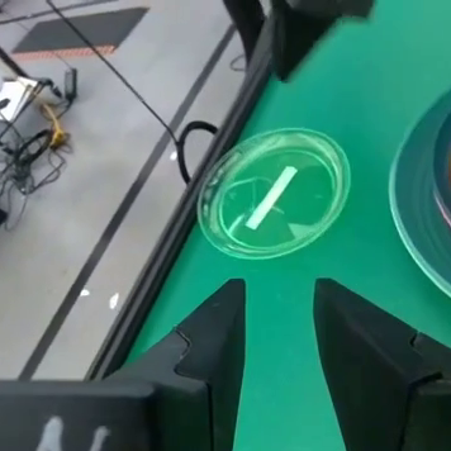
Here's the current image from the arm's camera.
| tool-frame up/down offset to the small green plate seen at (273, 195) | down 5.1 centimeters |
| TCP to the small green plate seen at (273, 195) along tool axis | 30.4 centimeters |
